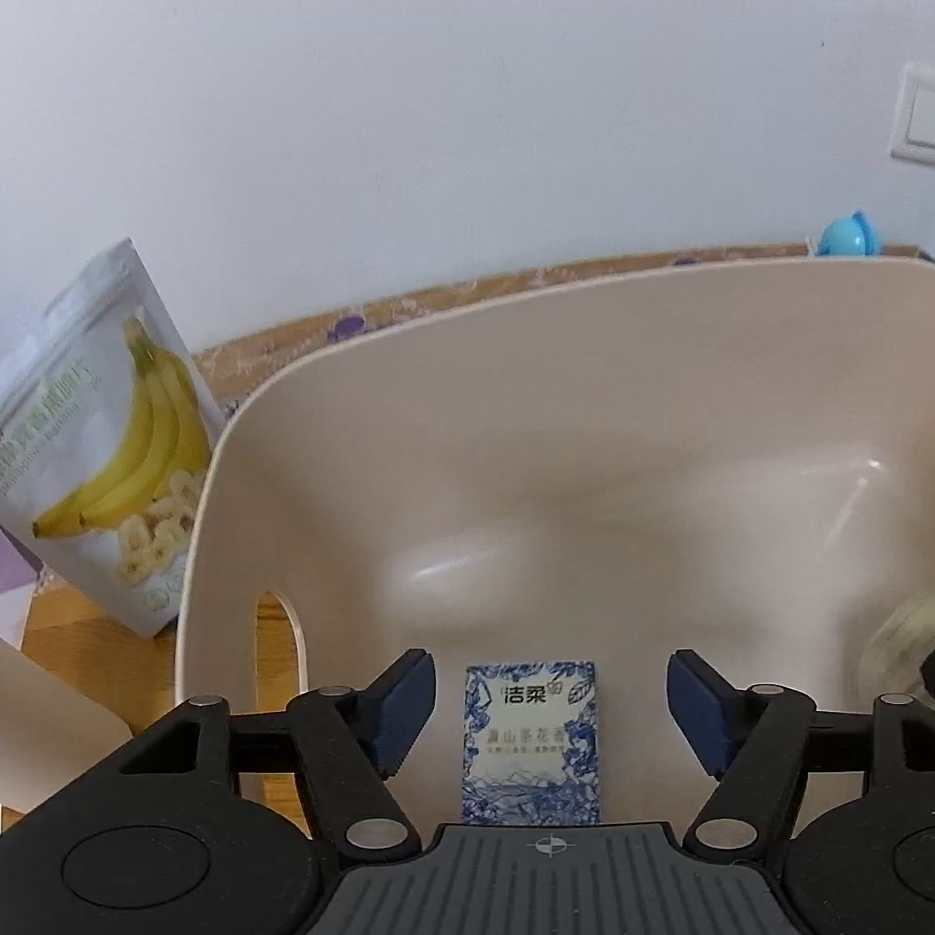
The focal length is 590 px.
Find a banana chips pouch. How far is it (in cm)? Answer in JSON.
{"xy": [88, 435], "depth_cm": 18.9}
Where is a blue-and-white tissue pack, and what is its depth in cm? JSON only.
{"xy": [529, 714], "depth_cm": 19.9}
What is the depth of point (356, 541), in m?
0.228
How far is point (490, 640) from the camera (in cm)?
24.1
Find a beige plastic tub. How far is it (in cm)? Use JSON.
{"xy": [741, 460], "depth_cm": 26.7}
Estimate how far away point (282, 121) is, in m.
0.281
